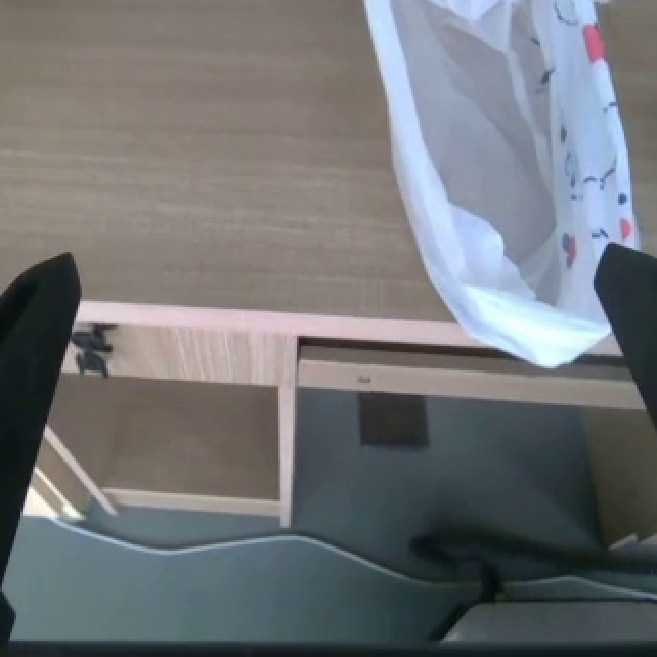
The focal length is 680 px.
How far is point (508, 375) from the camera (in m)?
0.54
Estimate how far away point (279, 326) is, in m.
0.46
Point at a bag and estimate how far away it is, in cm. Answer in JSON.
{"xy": [508, 146], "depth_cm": 51.1}
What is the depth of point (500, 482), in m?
1.11
